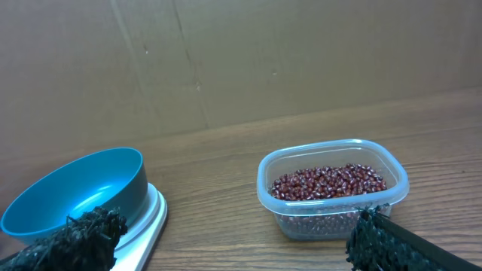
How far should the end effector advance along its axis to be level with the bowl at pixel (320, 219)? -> approx. 12.1 cm
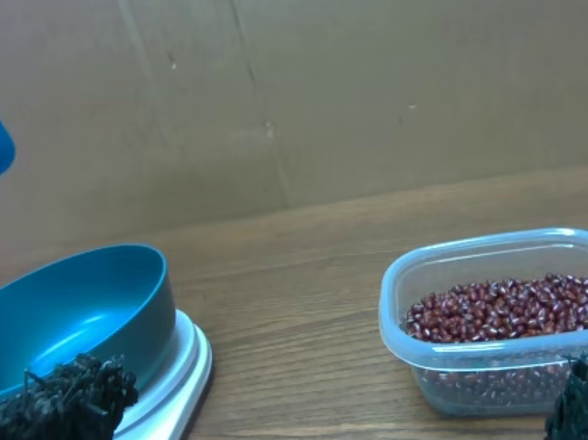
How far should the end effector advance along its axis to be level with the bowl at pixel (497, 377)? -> approx. 12.1 cm
